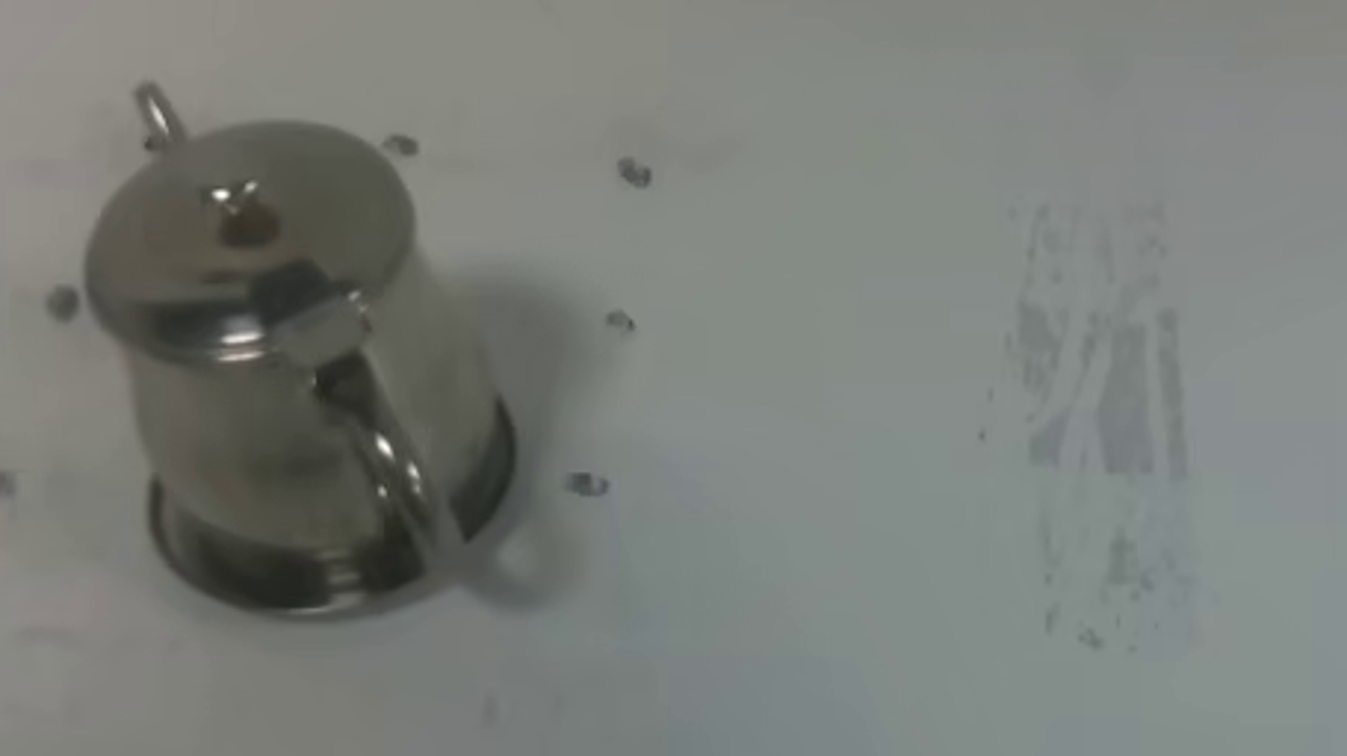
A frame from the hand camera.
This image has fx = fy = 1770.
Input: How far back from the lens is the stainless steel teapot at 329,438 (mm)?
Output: 411 mm.
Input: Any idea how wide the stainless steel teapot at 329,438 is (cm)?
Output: 7.0 cm.
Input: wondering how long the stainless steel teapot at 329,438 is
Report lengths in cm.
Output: 11.8 cm.
